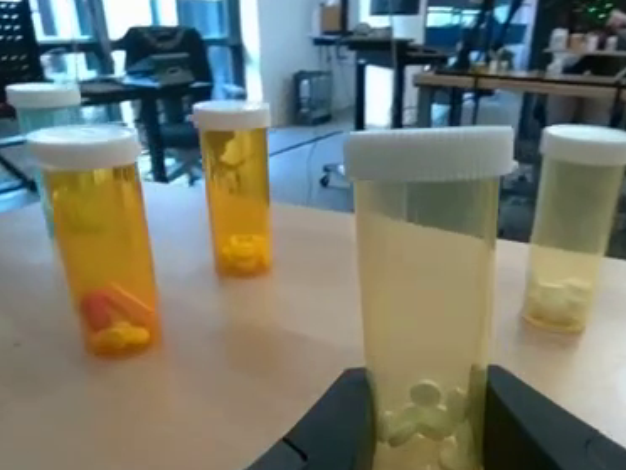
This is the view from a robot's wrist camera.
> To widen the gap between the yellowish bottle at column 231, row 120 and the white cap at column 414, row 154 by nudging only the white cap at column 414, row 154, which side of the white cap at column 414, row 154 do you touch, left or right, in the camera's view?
left
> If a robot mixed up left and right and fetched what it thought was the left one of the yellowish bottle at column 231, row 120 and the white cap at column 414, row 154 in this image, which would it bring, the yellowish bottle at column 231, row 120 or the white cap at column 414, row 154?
the white cap
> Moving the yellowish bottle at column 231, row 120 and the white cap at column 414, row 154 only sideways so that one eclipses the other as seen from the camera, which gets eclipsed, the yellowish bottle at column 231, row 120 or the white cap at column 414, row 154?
the yellowish bottle
